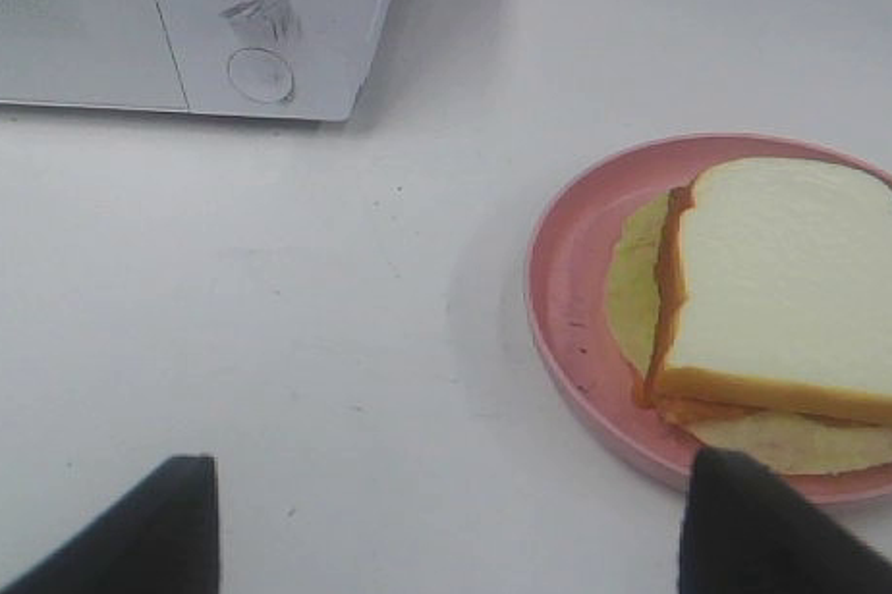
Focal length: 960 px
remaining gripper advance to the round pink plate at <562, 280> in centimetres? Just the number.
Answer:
33
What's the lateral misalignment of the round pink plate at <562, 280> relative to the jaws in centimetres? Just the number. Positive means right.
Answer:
6
